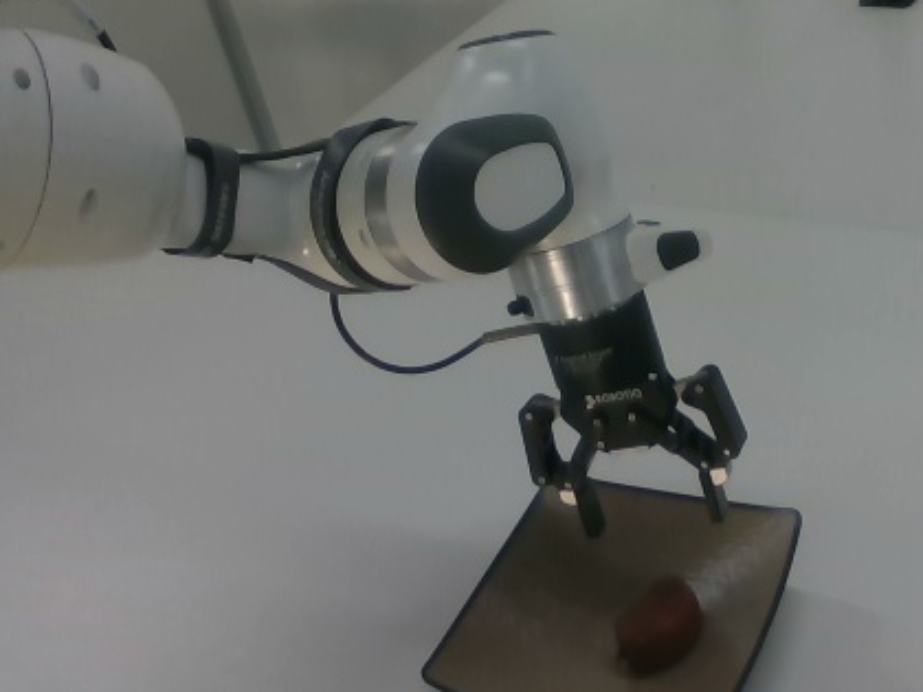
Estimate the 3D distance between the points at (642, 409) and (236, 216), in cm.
28.8
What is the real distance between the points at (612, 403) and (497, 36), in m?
0.252
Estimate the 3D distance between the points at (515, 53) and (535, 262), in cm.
12.9
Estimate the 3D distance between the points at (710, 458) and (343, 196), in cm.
29.3
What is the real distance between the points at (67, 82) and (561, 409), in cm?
42.1
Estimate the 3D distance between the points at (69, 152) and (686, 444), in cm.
44.7
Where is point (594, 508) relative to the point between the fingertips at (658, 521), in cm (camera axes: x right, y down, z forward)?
-4.4, -0.7, 1.3
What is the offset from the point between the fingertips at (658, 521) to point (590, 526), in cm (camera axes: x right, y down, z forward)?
-4.7, 0.4, 0.5
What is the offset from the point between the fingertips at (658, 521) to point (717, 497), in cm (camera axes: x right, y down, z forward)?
3.8, -2.1, -2.8
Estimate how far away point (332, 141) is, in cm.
81.5
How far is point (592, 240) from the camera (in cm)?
82.3
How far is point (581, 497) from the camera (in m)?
0.914
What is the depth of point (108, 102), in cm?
57.8
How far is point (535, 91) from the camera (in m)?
0.795
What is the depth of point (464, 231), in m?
0.739
